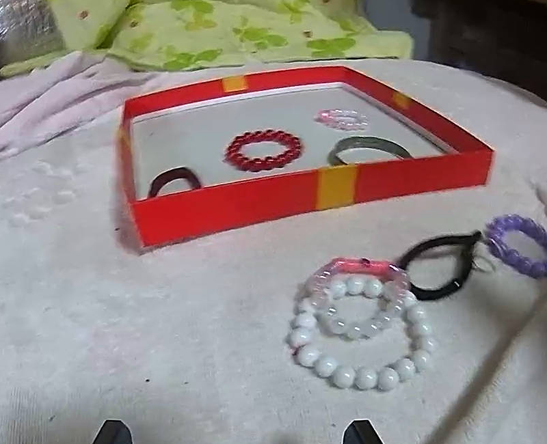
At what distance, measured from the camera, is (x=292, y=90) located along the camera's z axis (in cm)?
48.7

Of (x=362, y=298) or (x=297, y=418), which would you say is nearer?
(x=297, y=418)

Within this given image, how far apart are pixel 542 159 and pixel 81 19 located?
896mm

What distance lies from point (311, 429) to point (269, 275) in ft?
0.301

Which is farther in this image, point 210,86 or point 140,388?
point 210,86

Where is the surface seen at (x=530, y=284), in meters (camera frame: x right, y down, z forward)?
(0.150, 0.027, 0.210)

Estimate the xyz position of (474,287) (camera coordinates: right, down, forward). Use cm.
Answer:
(11.0, 3.0, 20.9)

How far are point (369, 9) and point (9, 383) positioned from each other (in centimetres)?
119.7

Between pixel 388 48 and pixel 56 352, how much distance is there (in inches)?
31.20

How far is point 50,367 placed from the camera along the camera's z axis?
6.74 inches

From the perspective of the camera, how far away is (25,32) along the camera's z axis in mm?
860

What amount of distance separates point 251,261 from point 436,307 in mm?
102

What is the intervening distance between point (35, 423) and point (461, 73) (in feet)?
2.648

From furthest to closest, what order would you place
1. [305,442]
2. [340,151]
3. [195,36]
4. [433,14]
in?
[433,14]
[195,36]
[340,151]
[305,442]

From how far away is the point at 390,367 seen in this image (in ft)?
0.552

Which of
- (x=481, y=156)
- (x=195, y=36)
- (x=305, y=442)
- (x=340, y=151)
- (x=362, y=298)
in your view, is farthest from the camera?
(x=195, y=36)

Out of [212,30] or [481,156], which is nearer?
[481,156]

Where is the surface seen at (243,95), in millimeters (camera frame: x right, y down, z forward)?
(-32, -150, 478)

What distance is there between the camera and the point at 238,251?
24.0 cm

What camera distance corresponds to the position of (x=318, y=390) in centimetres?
16.3

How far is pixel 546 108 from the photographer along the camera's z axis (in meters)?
0.564

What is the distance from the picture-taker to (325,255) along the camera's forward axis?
0.233m

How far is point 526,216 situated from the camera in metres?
0.271
